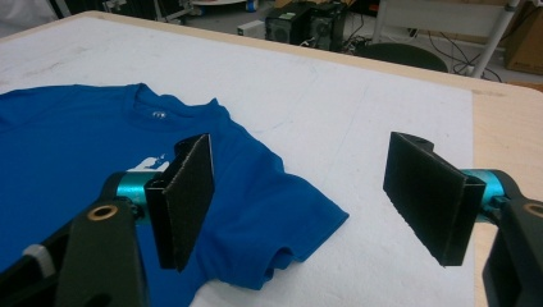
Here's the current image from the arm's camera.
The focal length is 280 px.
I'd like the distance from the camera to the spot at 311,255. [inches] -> It's about 8.0in away.
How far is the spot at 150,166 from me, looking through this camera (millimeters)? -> 273mm from the camera.
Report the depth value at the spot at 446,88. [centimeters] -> 36.3cm.
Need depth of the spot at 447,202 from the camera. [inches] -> Looks like 2.9in.
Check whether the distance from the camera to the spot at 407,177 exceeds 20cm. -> no
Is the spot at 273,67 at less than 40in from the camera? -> yes
